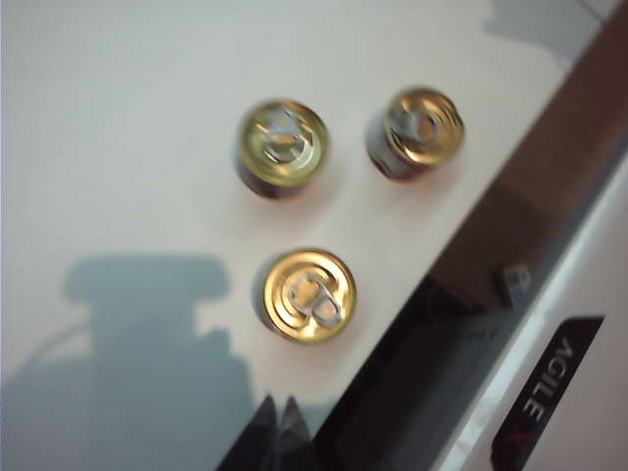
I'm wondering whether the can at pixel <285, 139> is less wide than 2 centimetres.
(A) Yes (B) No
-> B
